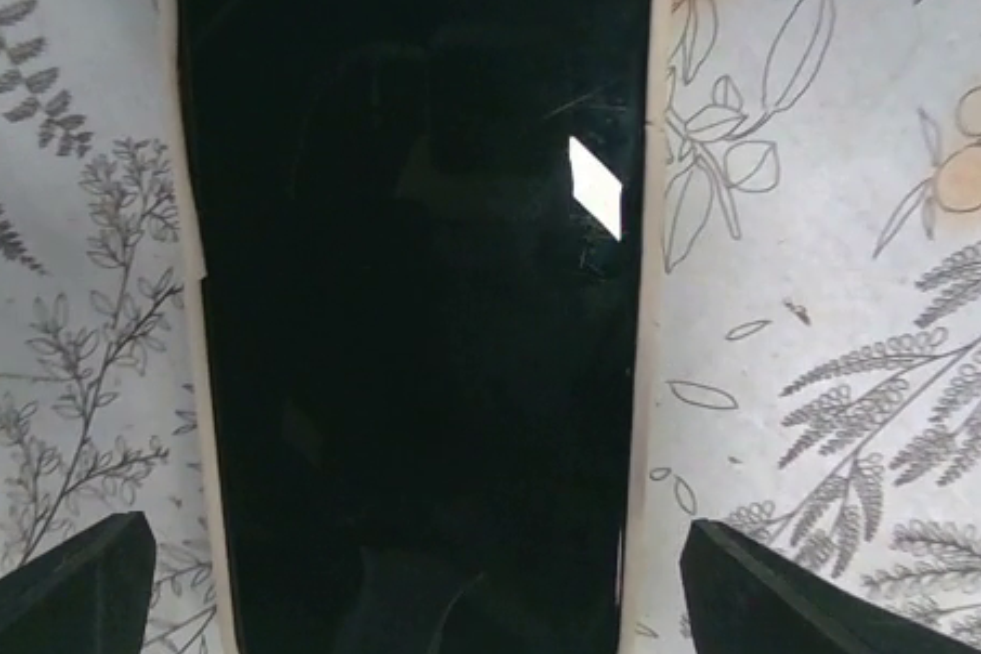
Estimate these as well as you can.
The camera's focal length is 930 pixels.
Q1. find the forward offset of the phone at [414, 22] from the fingertips along the tool axis
A. 0.03 m
B. 0.05 m
A1. B. 0.05 m

Q2. So if I just push forward from here, do I pass within 0.024 m of the phone?
A. No
B. Yes
A2. A. No

